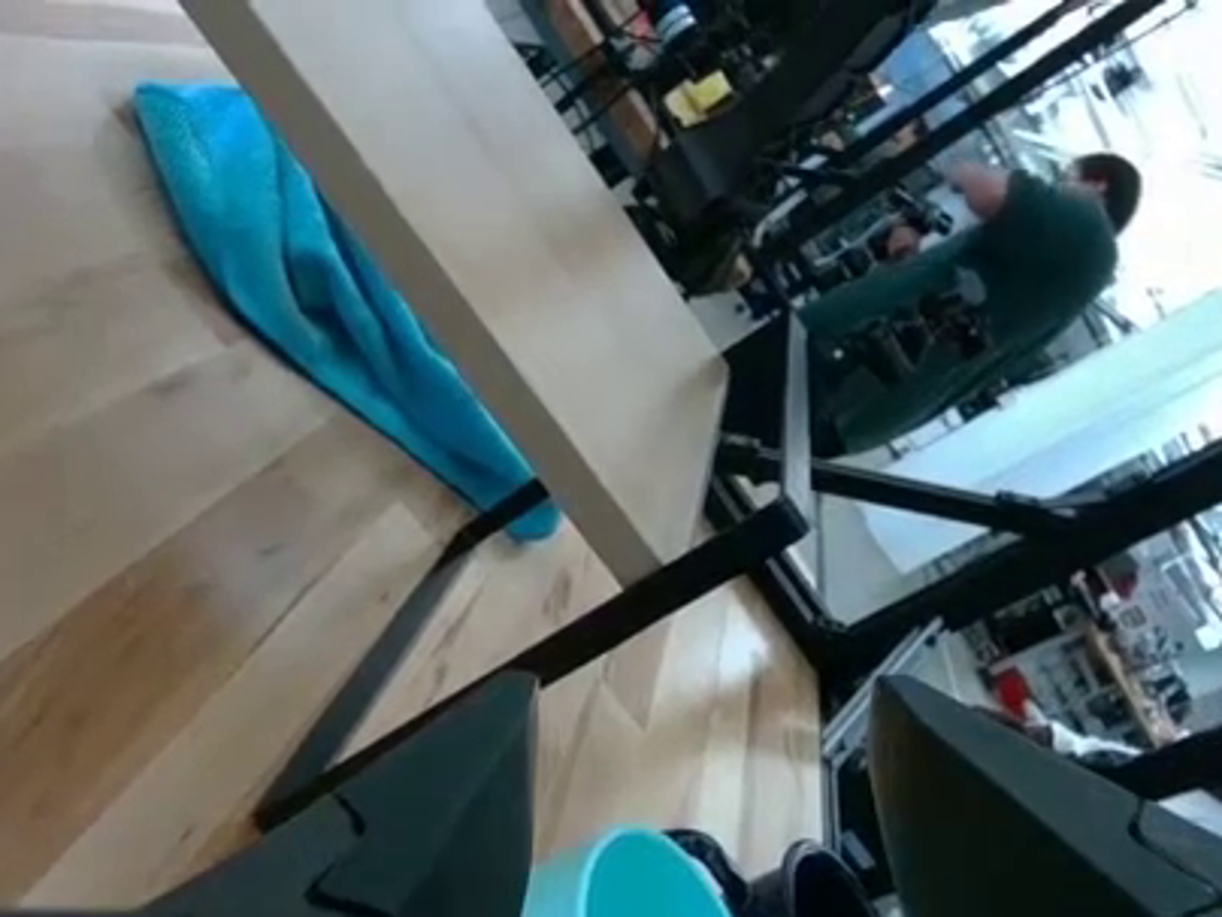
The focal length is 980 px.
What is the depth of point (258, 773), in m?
0.298
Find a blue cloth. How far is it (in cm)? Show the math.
Pixel: (300, 282)
Edge pixels: (151, 85), (468, 501)
Apparent size = √((468 - 151)² + (501 - 85)²) = 523 px
Physical size ≈ 22.2 cm
Distance = focal length · physical size / apparent size = 980 · 22.2 / 523 = 41.6 cm
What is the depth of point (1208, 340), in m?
3.584
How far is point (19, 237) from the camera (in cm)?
32.2
